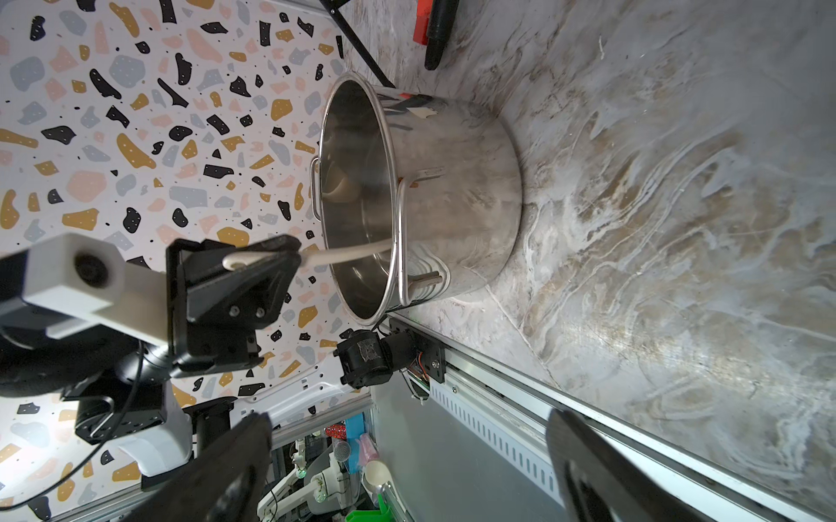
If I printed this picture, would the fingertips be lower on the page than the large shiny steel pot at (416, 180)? yes
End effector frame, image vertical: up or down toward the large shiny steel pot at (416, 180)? up
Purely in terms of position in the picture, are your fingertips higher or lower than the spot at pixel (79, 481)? higher
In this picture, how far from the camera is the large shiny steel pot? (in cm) ~25.3 centimeters
